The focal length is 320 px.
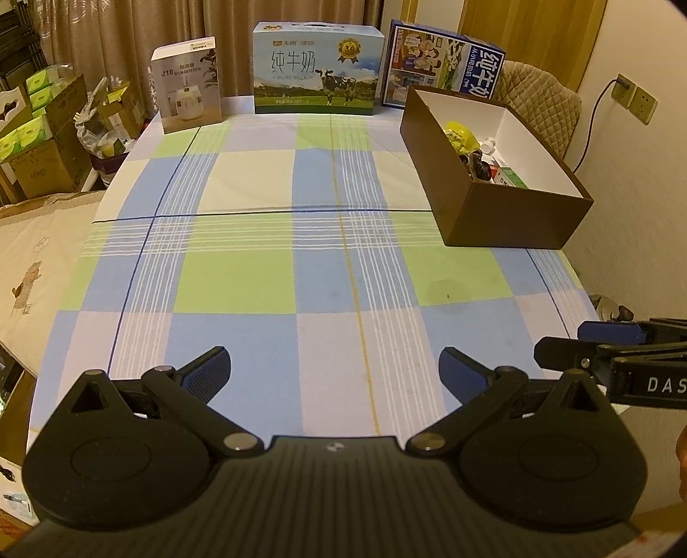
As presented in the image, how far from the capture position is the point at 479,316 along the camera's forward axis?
0.375 m

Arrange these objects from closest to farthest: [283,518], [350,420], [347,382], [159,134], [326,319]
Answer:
[283,518] < [350,420] < [347,382] < [326,319] < [159,134]

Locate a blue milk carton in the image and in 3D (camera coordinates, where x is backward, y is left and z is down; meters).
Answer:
[446, 64], at (-0.612, -0.262, -0.494)

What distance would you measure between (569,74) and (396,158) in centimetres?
77.4

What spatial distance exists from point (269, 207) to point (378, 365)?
27.8 cm

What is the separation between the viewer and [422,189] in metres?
0.525

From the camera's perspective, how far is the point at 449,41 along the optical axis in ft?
1.844

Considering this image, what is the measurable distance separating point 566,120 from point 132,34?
1909 millimetres

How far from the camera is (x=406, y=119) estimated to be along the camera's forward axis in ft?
1.935

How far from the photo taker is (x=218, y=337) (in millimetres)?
330

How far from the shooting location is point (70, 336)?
0.978 ft

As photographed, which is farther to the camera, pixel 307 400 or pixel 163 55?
pixel 163 55

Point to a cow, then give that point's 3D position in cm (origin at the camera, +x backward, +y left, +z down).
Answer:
(337, 83), at (-61.4, -0.2, -41.2)

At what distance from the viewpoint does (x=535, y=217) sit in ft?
1.319

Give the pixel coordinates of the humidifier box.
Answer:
(189, 92)

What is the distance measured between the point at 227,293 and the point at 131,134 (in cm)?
100.7

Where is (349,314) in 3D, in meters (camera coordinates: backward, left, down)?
(-0.365, -0.015, 0.048)

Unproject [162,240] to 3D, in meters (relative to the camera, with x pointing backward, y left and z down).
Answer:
(-0.411, 0.248, -0.046)

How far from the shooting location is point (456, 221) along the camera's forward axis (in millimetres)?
408

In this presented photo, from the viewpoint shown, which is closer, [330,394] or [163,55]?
[330,394]
